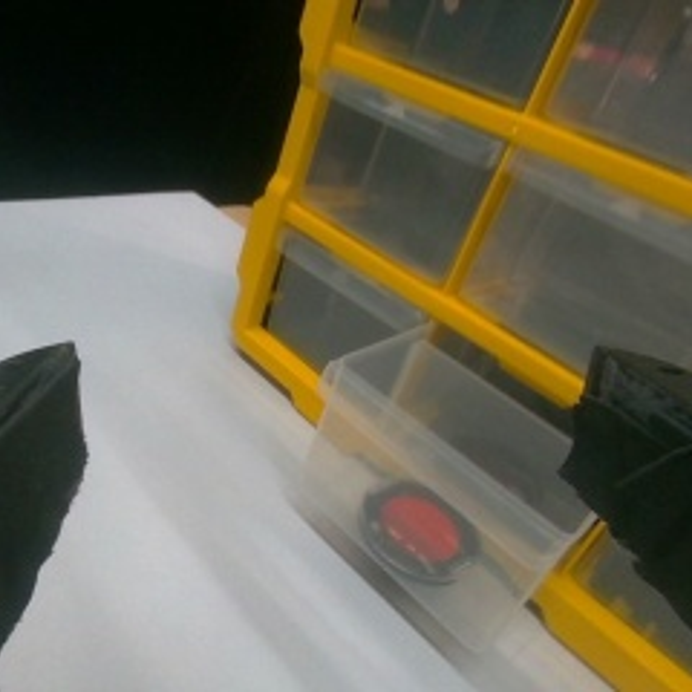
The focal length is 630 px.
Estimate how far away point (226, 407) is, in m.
0.403
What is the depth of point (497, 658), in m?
0.293
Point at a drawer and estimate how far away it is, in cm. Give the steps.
Pixel: (439, 477)
Opposite edges: (327, 388), (547, 569)
Size in pixels = √((547 − 327)² + (569 − 388)²) = 285 px
Real size ≈ 10.9 cm
Depth = focal length × real size / size in pixels = 630 × 10.9 / 285 = 24.1 cm
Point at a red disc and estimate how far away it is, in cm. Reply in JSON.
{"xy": [413, 529], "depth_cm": 26.7}
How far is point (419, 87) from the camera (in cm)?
31.3
